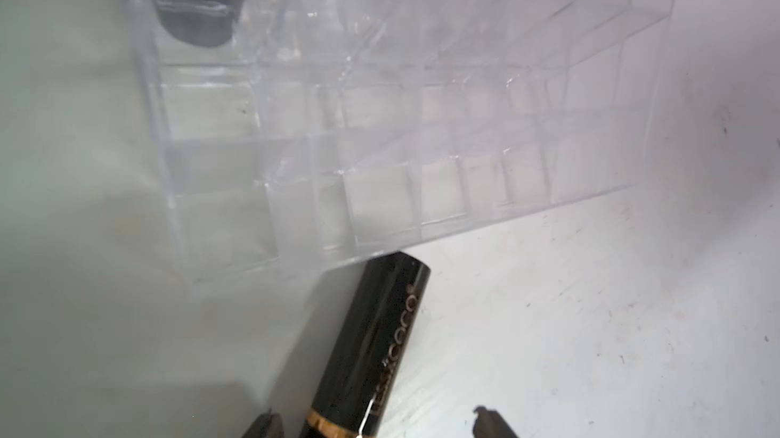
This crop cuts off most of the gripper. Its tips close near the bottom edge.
The lateral offset of the eighth lipstick at pixel (363, 381) from the gripper fingertips is 0.5 cm to the left.
The in-plane displacement between the gripper axis and the organizer at pixel (429, 188) amounts to 1.7 cm to the right and 4.2 cm up.
To be level with the eighth lipstick at pixel (363, 381), the gripper must still advance 0.8 cm.
From the viewpoint of this photo, the organizer at pixel (429, 188) is 12.7 cm away.
